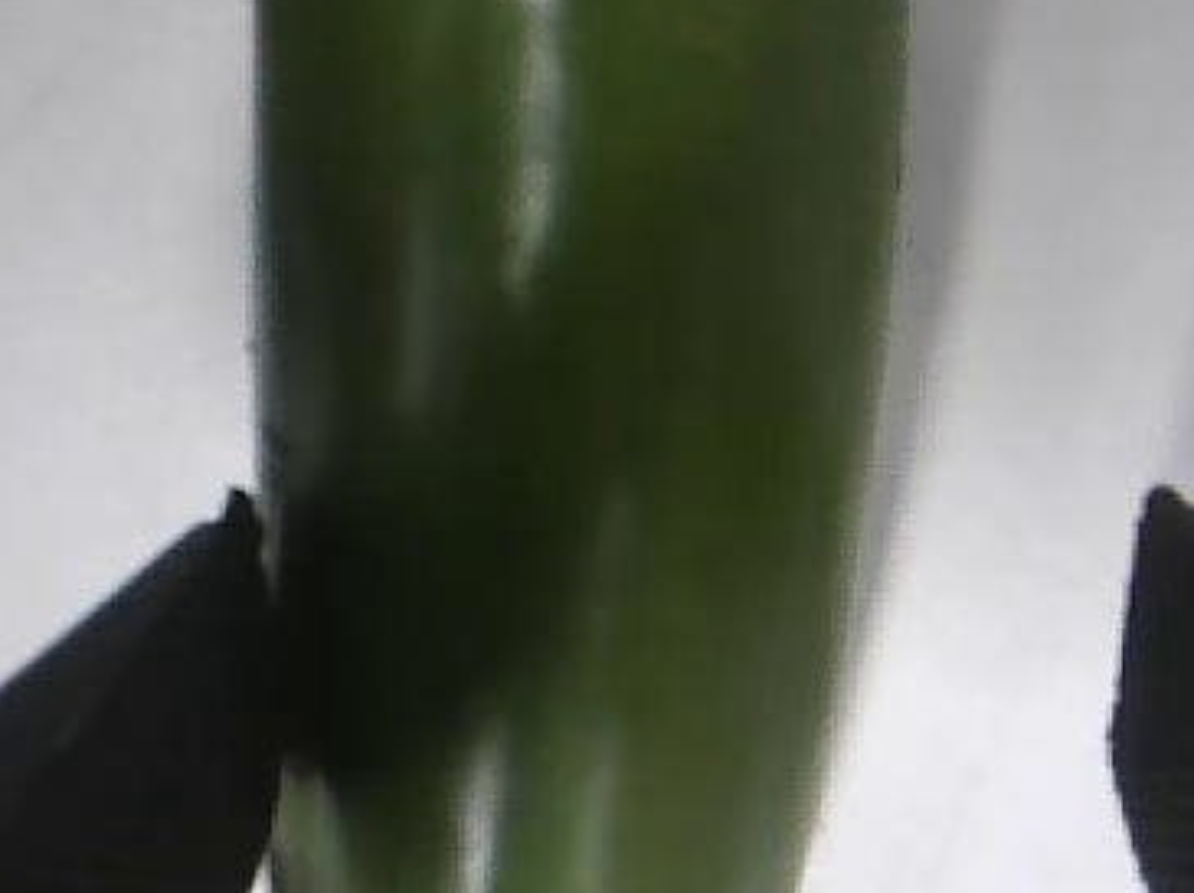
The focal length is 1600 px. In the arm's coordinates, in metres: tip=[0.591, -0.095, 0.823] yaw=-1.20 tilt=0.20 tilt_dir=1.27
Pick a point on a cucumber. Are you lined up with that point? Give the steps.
Cucumber: pixel (580, 217)
Going straight down, the gripper lands at: (698, 623)
Error right in the picture: about -0.006 m
Error up in the picture: about 0.034 m
Picture right, in the arm's axes = (cos(yaw), sin(yaw)) = (cos(-1.20), sin(-1.20)) = (0.362, -0.932)
Picture up, in the arm's axes = (-sin(yaw), cos(yaw)) = (0.932, 0.362)
Move = error right * picture right + error up * picture up = -0.006 * (0.362, -0.932) + 0.034 * (0.932, 0.362) = (0.030, 0.018) m
New position = tip + move = (0.591, -0.095) + (0.030, 0.018) = (0.621, -0.077) m
Length of the move = sqrt(0.030^2 + 0.018^2) = 0.035 m
Lined up (within 0.02 m)? 0.035 >= 0.02, so no
